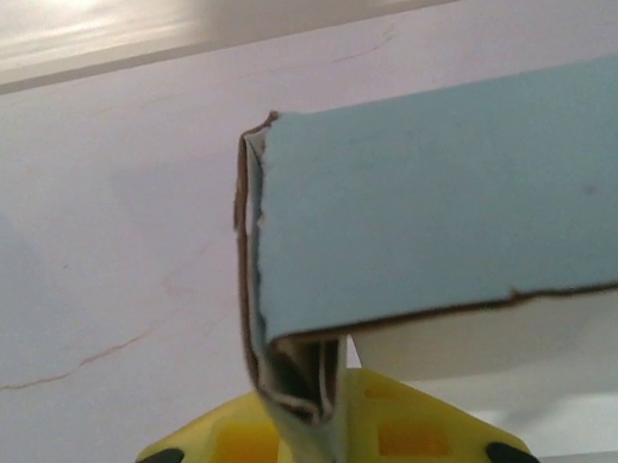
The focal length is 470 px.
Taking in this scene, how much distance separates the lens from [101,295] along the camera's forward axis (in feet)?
0.711

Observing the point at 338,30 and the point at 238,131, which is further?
the point at 338,30

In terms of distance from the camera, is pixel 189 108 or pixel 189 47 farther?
pixel 189 47

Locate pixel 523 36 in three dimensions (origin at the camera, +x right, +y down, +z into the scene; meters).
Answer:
(0.158, -0.144, 0.333)

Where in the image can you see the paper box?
[482,199]

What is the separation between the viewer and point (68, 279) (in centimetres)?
22.8

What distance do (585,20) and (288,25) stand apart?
9.61 inches

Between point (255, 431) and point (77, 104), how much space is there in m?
0.361

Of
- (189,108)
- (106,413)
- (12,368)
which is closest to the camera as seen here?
(106,413)

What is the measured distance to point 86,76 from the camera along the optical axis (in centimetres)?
41.0

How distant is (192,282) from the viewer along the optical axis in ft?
0.701

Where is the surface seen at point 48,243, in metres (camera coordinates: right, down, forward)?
(-0.137, 0.006, 0.250)

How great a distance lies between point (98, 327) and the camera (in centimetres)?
20.4

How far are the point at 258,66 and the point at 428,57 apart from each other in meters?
0.129

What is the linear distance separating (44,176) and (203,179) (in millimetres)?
109

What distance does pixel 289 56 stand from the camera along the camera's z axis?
0.366 m

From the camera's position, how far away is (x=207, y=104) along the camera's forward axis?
0.331 m

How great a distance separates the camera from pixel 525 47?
32.3 cm
